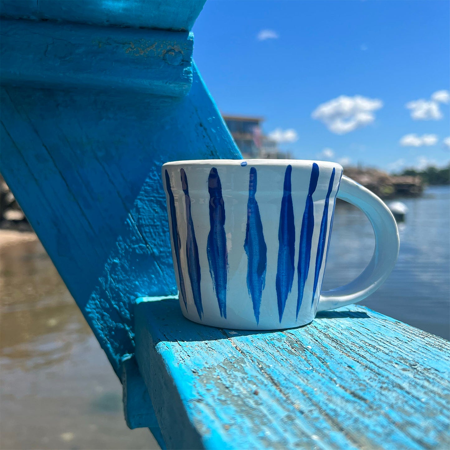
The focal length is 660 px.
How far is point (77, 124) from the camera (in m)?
0.413
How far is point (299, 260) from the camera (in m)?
0.345
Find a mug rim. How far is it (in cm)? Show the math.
Position in the image: (253, 162)
Edge pixels: (162, 164), (342, 167)
Span in pixels = sqrt((342 - 162)^2 + (167 - 164)^2) = 180 px
Actual span ≈ 9.0 cm
Distance = focal length * actual span / span in pixels = 660 * 9.0 / 180 = 33.0 cm
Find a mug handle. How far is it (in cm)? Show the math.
Position in the image: (379, 252)
Edge pixels: (355, 302), (375, 196)
Span in pixels = sqrt((375 - 355)^2 + (302 - 196)^2) = 108 px
Actual span ≈ 6.2 cm
Distance = focal length * actual span / span in pixels = 660 * 6.2 / 108 = 37.9 cm
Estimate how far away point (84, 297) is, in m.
0.416
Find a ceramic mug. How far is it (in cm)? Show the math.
Position in the image: (264, 240)
Edge pixels: (171, 235), (398, 247)
Span in pixels = sqrt((398 - 171)^2 + (247 - 235)^2) = 227 px
Actual span ≈ 11.8 cm
Distance = focal length * actual span / span in pixels = 660 * 11.8 / 227 = 34.3 cm
